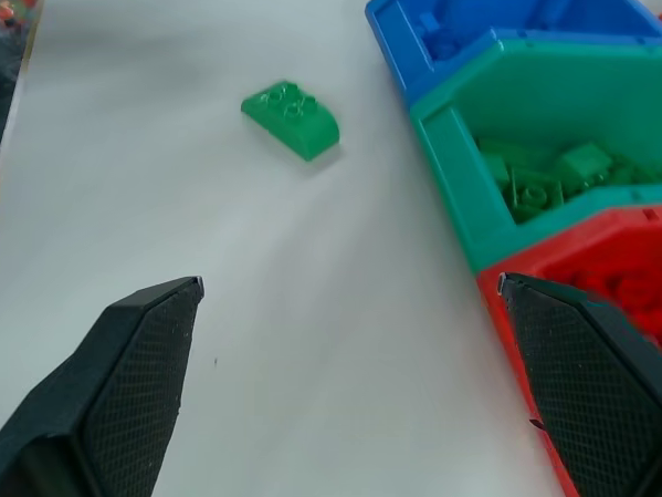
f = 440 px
camera to the spot at pixel [260, 73] longer than camera to the spot at pixel [586, 254]?
(a) No (b) Yes
b
which one closer to camera, the spot at pixel [444, 111] or the spot at pixel [543, 308]?
(a) the spot at pixel [444, 111] (b) the spot at pixel [543, 308]
b
Which has more distance from the camera: the spot at pixel [301, 165] or the spot at pixel [601, 314]?
(a) the spot at pixel [601, 314] (b) the spot at pixel [301, 165]
b
